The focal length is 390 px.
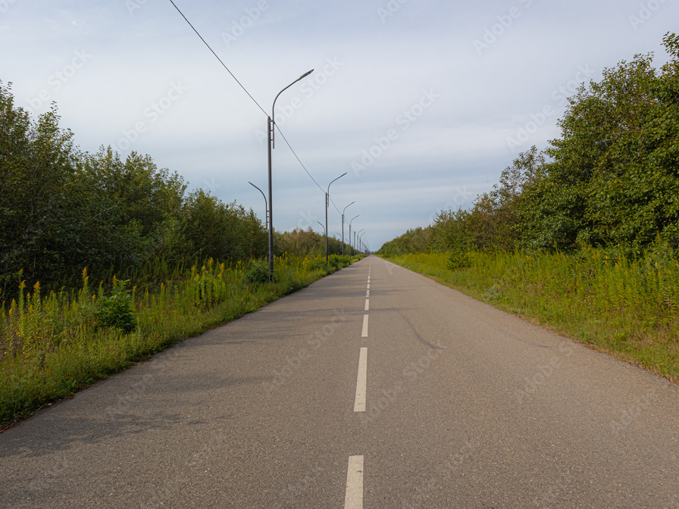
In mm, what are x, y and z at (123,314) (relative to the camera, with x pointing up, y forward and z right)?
(-1122, 7290, -4006)

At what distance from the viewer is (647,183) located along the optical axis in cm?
891

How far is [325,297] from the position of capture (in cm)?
1518

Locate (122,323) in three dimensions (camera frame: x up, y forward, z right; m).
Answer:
(-1.28, 7.22, -4.00)

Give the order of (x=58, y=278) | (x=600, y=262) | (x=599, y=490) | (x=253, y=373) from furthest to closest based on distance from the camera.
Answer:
1. (x=58, y=278)
2. (x=600, y=262)
3. (x=253, y=373)
4. (x=599, y=490)

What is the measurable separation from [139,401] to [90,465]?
4.57 ft

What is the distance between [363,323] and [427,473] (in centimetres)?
629

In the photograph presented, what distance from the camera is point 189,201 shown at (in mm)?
26426

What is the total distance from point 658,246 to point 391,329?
604cm

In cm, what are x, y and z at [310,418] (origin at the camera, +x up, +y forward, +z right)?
(-160, 380, -28)

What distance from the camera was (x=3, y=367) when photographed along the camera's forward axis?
196 inches

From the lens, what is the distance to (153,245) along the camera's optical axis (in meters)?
19.3

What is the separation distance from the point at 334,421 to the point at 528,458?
65.7 inches

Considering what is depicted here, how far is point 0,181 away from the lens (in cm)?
1074

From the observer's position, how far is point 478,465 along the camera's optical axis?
2876 millimetres

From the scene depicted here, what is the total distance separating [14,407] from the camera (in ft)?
13.4

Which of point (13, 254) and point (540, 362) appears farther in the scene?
point (13, 254)

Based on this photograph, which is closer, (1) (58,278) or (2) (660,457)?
(2) (660,457)

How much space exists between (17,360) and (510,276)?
13937mm

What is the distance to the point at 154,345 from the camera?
6752mm

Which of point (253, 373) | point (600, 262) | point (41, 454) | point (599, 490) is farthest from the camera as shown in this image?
point (600, 262)

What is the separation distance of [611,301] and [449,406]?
5.74 m

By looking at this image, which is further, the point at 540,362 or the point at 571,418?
the point at 540,362
